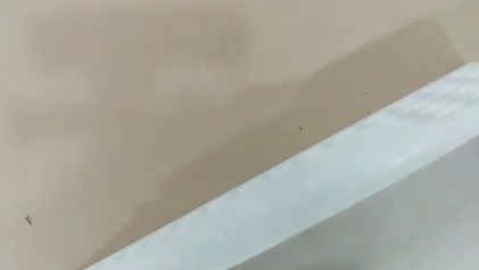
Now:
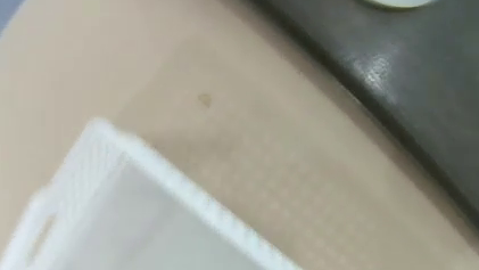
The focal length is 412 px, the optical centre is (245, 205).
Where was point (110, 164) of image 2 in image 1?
[416, 93]
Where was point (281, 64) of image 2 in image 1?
out of view
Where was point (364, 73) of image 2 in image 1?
out of view
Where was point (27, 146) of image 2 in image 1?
out of view
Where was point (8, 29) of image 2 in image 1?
out of view
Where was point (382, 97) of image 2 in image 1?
out of view
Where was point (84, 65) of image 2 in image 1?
out of view
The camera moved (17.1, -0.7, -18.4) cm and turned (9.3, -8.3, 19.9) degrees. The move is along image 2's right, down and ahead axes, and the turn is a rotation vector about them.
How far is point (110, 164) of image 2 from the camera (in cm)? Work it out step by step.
Same point in image 1: (416, 93)
Lens distortion: too large to triangulate
Depth ≈ 31.3 cm
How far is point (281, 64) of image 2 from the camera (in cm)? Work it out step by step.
Same point in image 1: out of view, so can't triangulate
Depth ≈ 29.4 cm
